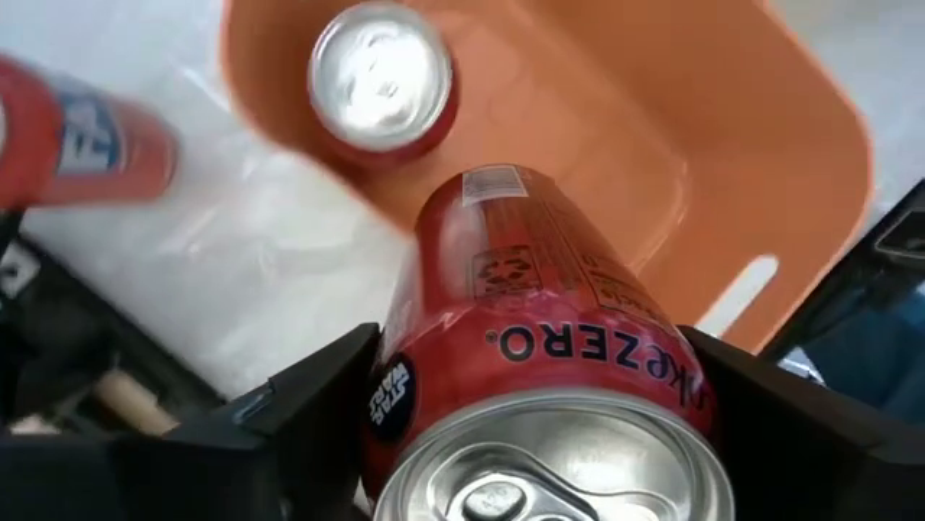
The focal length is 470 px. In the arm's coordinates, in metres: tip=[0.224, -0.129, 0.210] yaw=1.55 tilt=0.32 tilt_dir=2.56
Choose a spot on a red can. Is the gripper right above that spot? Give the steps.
Red can: at (542, 326)
Where the gripper would land: (510, 346)
Gap right in the picture ≈ -0.005 m, after correcting for the viewing angle (in raw pixels, the point is right of the landing spot)
Gap up in the picture ≈ 0.013 m
Picture right, in the arm's axes = (cos(yaw), sin(yaw)) = (cos(1.55), sin(1.55)) = (0.021, 1.000)
Picture up, in the arm's axes = (-sin(yaw), cos(yaw)) = (-1.000, 0.021)
Move = gap right · picture right + gap up · picture up = -0.005 · (0.021, 1.000) + 0.013 · (-1.000, 0.021) = (-0.013, -0.005) m
Goal = tip + move = (0.224, -0.129) + (-0.013, -0.005) = (0.211, -0.134) m
Length of the move = √((-0.013)² + (-0.005)²) = 0.014 m
Lined up (within 0.02 m)? 0.014 < 0.02, so yes
